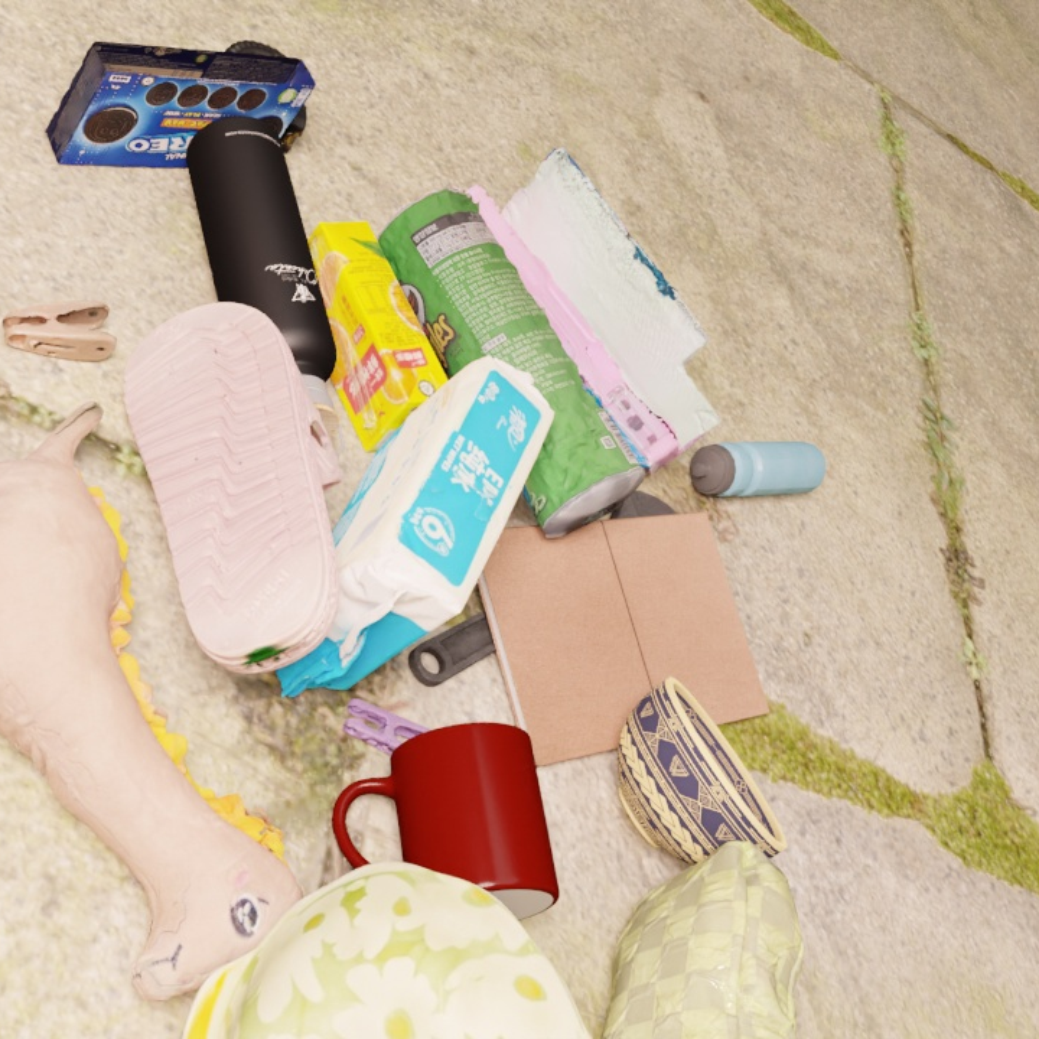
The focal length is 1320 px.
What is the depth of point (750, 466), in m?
0.963
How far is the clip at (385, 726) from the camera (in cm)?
70.1
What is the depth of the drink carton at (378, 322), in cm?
81.4
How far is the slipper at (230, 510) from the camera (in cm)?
67.9
